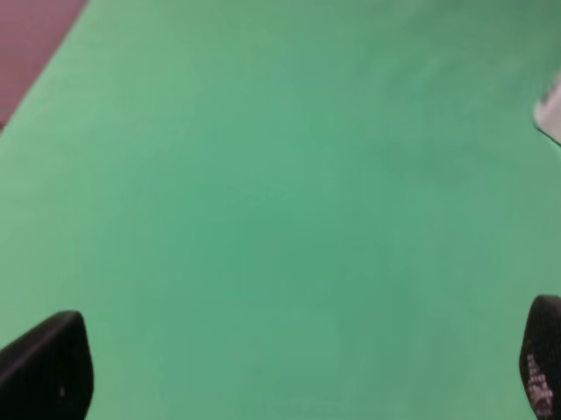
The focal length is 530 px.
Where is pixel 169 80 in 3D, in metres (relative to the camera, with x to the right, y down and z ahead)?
(-0.092, -0.106, 0.448)

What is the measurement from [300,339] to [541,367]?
0.254m

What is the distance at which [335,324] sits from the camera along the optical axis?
0.360 metres

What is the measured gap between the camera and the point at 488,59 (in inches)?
20.18

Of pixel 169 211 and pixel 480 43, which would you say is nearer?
pixel 169 211

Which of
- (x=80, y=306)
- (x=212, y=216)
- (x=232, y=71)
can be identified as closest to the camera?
(x=80, y=306)

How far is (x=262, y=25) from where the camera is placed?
1.629 feet

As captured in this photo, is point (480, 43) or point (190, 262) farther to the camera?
point (480, 43)

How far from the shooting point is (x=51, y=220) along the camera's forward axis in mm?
369

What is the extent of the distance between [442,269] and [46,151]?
11.96 inches

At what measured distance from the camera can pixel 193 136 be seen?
42.2 centimetres

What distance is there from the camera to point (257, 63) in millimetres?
472

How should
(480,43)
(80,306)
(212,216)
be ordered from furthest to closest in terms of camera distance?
(480,43) → (212,216) → (80,306)

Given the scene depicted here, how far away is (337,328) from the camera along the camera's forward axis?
1.175 feet

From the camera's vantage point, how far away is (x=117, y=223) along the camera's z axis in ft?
1.230

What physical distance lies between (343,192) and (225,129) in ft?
0.352

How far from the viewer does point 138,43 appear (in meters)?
0.464

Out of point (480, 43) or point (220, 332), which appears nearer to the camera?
point (220, 332)

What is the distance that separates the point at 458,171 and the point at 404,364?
17.2cm

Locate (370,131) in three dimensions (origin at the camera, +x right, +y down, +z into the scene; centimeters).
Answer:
(7.6, -6.4, 44.9)

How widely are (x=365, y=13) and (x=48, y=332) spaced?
0.493 meters

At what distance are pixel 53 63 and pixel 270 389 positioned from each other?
312mm

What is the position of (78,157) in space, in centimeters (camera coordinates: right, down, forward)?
(-14.9, -3.7, 39.8)
